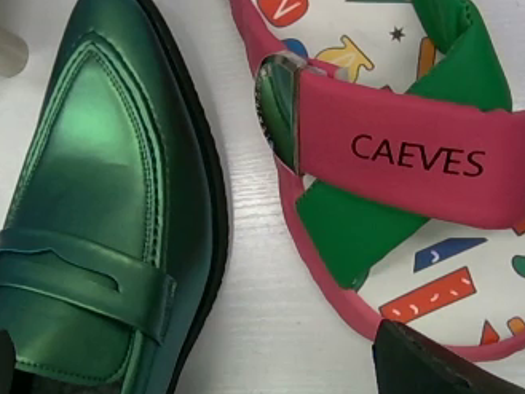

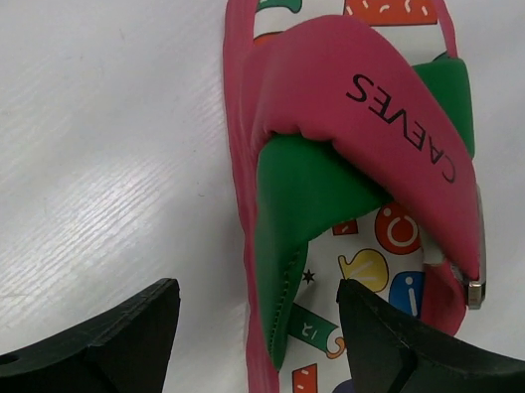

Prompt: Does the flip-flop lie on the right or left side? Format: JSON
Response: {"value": "right"}

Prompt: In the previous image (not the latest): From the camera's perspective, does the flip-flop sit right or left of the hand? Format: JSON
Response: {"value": "right"}

